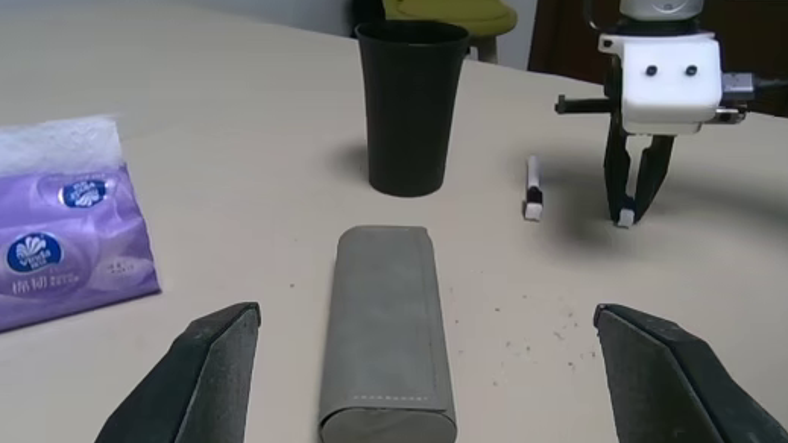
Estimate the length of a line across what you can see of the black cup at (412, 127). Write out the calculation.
True size ≈ 13.3 cm
Edges: (412, 21), (412, 196)
Size in the image = 196 − 21 = 175 px
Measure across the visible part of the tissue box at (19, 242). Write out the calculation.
True size ≈ 7.8 cm
Edges: (6, 177), (36, 321)
Size in the image = √((36 − 6)² + (321 − 177)²) = 147 px
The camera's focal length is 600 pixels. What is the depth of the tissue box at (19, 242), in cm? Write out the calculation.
Depth = focal length × true size ÷ size in the image = 600 × 7.8 ÷ 147 = 31.8 cm
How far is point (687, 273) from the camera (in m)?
0.386
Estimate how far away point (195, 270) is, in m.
0.373
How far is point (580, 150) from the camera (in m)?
0.557
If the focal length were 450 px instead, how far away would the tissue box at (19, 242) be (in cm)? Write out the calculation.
Depth = focal length × true size ÷ size in the image = 450 × 7.8 ÷ 147 = 23.9 cm
